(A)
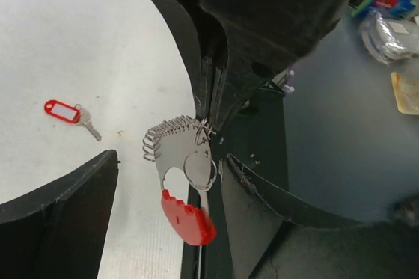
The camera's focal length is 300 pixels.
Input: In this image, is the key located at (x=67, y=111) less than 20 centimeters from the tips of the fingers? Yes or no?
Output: no
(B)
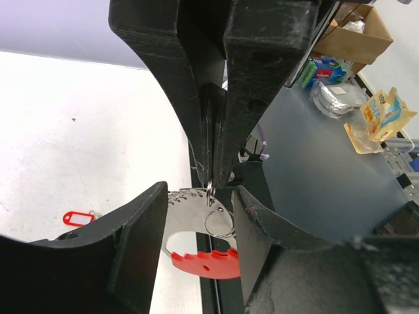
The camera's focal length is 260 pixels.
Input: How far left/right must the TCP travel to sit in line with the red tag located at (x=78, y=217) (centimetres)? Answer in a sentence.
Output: Taken left-right from the claw, the red tag located at (x=78, y=217) is located 20 centimeters to the left.
